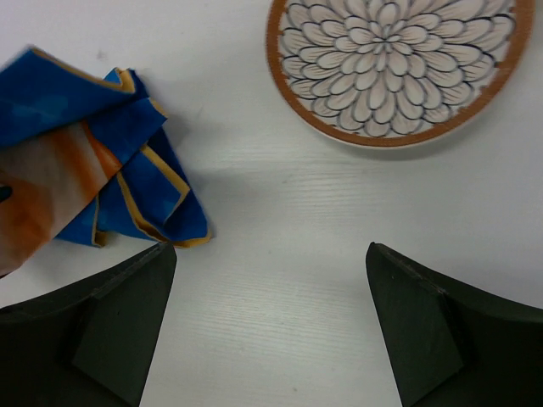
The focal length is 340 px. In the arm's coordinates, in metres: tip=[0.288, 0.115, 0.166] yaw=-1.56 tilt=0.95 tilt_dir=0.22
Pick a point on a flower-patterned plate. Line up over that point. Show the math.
Flower-patterned plate: pixel (390, 68)
Spot straight below the gripper: (321, 235)
Offset right in the image ≈ 0.065 m
Offset up in the image ≈ 0.147 m
Image right, in the arm's axes = (cos(yaw), sin(yaw)) = (cos(-1.56), sin(-1.56)) = (0.011, -1.000)
Image up, in the arm's axes = (-sin(yaw), cos(yaw)) = (1.000, 0.011)
Move = offset right × image right + offset up × image up = 0.065 × (0.011, -1.000) + 0.147 × (1.000, 0.011) = (0.148, -0.063) m
Target = tip + move = (0.288, 0.115) + (0.148, -0.063) = (0.436, 0.052) m
Distance to move = √(0.148² + (-0.063)²) = 0.161 m
Lined up already (within 0.02 m)? 0.161 ≥ 0.02, so no
